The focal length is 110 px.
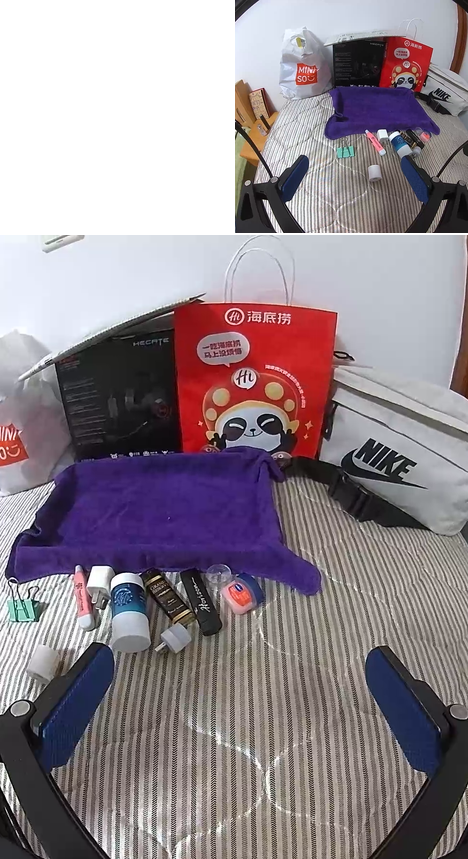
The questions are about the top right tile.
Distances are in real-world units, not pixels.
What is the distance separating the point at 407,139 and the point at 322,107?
12.39 inches

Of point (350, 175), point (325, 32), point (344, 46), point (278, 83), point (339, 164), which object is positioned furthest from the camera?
point (278, 83)

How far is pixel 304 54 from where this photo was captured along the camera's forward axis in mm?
284

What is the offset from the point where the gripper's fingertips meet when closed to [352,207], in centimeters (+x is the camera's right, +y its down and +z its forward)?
(-0.3, 14.4, 4.3)

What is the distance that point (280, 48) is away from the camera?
0.414 meters

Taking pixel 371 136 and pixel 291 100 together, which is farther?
pixel 291 100

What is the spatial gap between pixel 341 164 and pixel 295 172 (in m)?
0.190

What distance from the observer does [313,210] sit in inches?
6.25

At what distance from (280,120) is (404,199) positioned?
18.29 inches

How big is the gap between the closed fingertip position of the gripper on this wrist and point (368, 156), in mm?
154

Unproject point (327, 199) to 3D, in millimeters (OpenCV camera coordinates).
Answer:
(-53, 176, 182)

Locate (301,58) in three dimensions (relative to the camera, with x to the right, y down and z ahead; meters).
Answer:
(-0.160, -0.188, 0.288)

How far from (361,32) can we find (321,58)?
232mm

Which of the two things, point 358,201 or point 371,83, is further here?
point 371,83

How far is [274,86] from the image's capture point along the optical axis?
0.554m

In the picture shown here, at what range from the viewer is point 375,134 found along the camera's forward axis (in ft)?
1.036

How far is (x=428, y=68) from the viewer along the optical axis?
401 mm

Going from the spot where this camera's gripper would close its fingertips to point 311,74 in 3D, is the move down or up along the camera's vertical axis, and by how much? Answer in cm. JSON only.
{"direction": "up", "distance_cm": 19.7}

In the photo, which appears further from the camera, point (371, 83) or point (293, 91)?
point (371, 83)

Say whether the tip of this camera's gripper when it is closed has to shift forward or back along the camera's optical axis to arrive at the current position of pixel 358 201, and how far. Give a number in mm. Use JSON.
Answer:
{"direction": "forward", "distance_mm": 54}

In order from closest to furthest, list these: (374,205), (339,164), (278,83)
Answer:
1. (374,205)
2. (339,164)
3. (278,83)

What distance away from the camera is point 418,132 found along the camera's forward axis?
1.060ft

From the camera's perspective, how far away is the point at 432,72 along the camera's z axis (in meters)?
0.402

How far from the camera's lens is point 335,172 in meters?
0.233

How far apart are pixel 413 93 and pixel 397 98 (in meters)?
0.082

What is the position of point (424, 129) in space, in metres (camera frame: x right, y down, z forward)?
(0.254, 0.040, 0.324)
